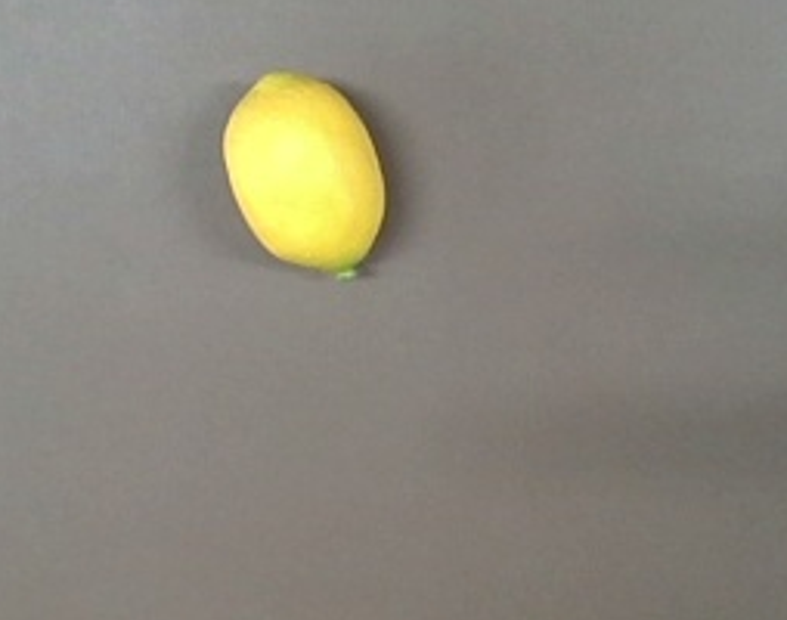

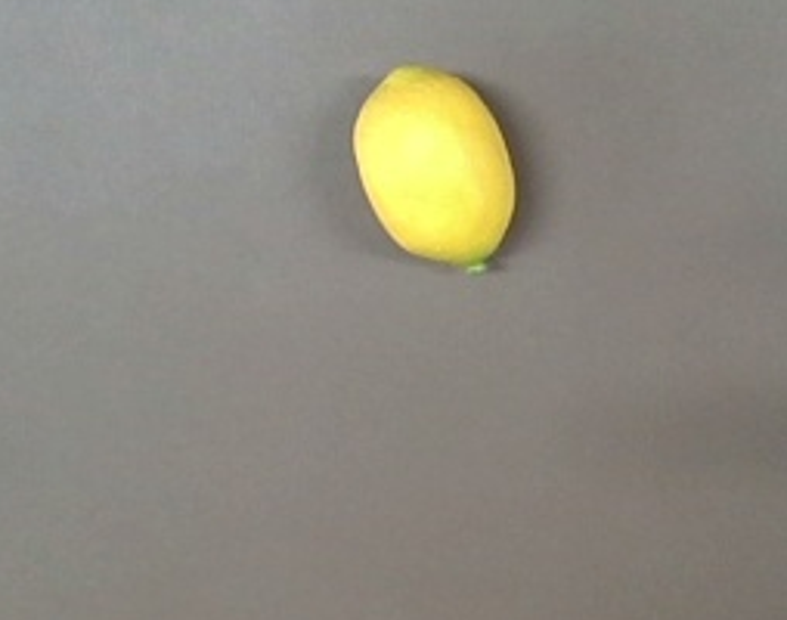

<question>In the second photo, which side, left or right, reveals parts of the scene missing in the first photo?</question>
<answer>left</answer>
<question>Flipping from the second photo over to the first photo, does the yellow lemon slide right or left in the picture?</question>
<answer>left</answer>
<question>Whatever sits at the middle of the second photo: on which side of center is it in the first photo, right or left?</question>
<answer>left</answer>
